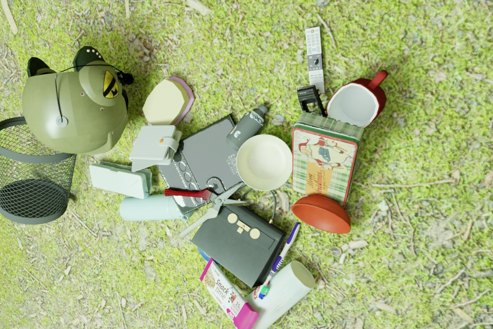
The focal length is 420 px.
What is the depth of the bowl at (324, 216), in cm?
84.3
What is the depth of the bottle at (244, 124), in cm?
88.6
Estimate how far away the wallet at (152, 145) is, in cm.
94.6
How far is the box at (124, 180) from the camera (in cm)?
109.6
